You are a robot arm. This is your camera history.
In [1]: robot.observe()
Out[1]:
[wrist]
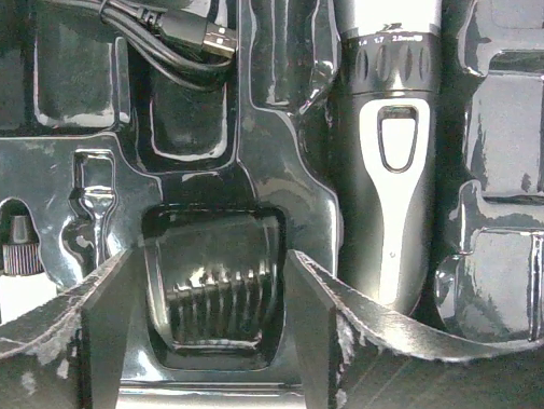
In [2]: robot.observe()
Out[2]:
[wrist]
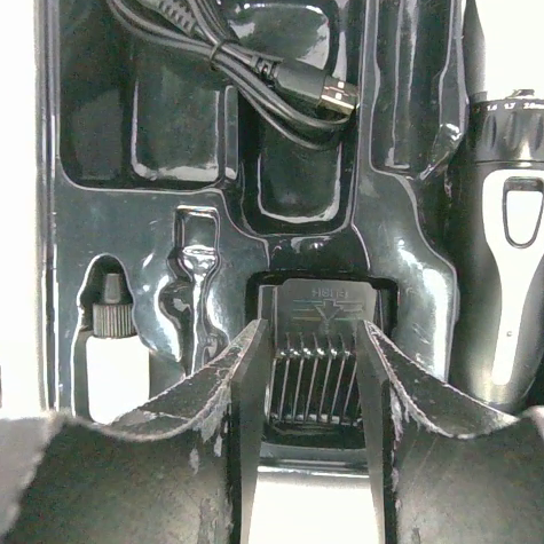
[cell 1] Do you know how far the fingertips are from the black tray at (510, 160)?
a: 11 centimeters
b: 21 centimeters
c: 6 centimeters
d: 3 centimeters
a
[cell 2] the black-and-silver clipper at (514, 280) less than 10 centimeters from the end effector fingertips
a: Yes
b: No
a
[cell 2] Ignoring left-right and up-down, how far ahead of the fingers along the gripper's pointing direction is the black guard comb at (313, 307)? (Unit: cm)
1 centimeter
